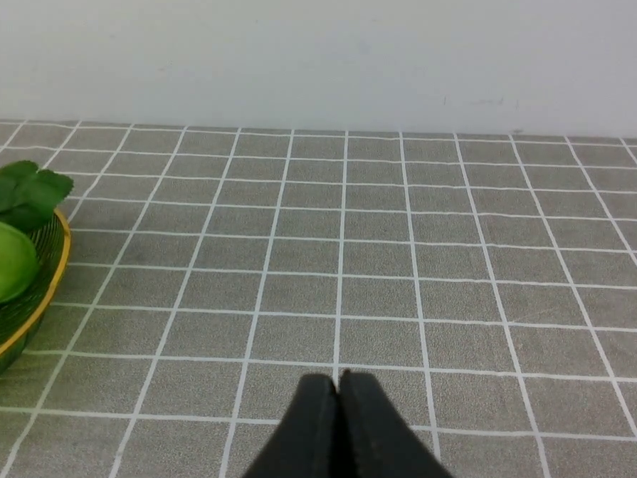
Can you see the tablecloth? Yes.
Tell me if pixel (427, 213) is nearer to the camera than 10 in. No.
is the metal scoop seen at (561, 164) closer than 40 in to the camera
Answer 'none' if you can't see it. none
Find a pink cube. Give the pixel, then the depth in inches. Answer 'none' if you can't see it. none
